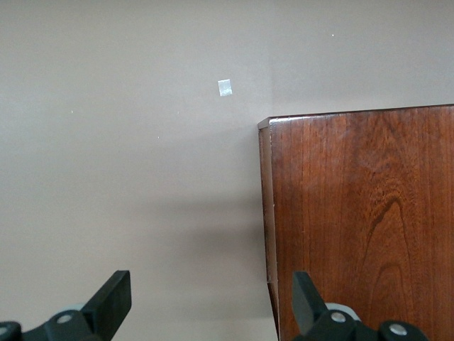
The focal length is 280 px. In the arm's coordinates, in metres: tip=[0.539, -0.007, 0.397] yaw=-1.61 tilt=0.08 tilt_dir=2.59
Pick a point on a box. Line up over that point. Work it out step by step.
Box: at (362, 214)
Spot straight below the gripper: (231, 173)
Error right in the image ≈ 0.176 m
Error up in the image ≈ -0.023 m
Image right, in the arm's axes = (cos(yaw), sin(yaw)) = (cos(-1.61), sin(-1.61)) = (-0.039, -0.999)
Image up, in the arm's axes = (-sin(yaw), cos(yaw)) = (0.999, -0.039)
Move = error right * image right + error up * image up = 0.176 * (-0.039, -0.999) + (-0.023) * (0.999, -0.039) = (-0.030, -0.175) m
New position = tip + move = (0.539, -0.007) + (-0.030, -0.175) = (0.509, -0.182) m
Length of the move = sqrt((-0.030)^2 + (-0.175)^2) = 0.178 m
Lined up already (within 0.02 m)? 0.178 >= 0.02, so no
